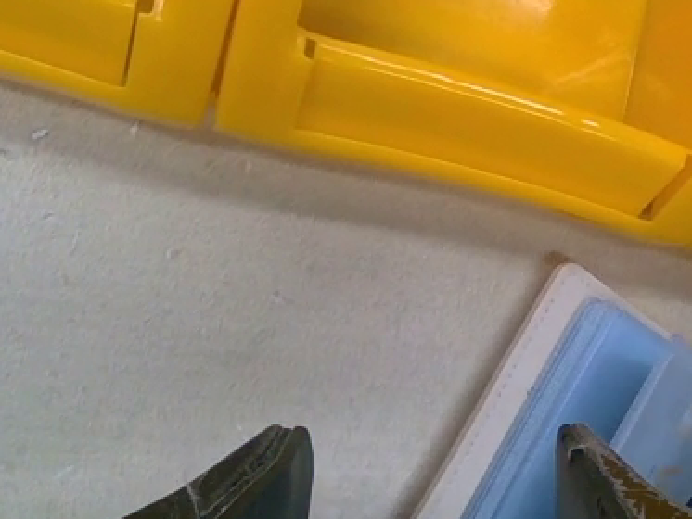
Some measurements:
depth of point <25, 306>
I need it in centimeters. Digits only.

19.2

Which one's further back, point <563, 121> or point <179, 442>?

point <179, 442>

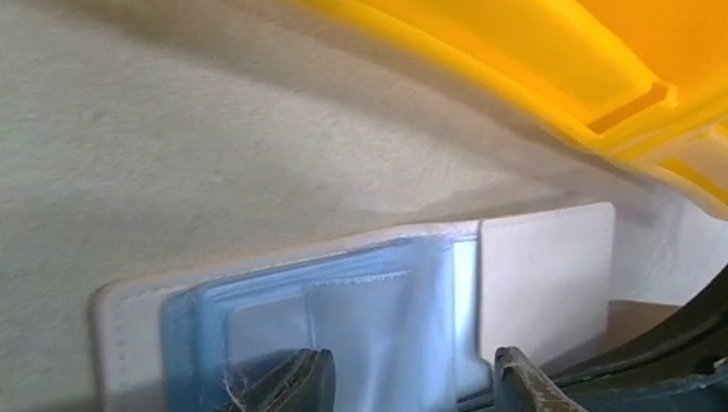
depth of point <675, 323>
I need it in centimeters. Digits only.

18.7

Which one's further back, point <279, 276> or point <55, 12>?

point <279, 276>

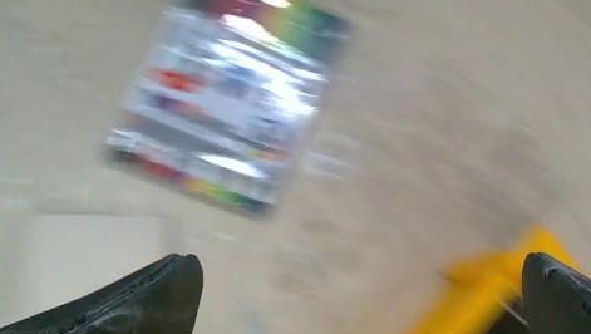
depth of point <438, 196>
I need it in centimeters. Digits only.

35.7

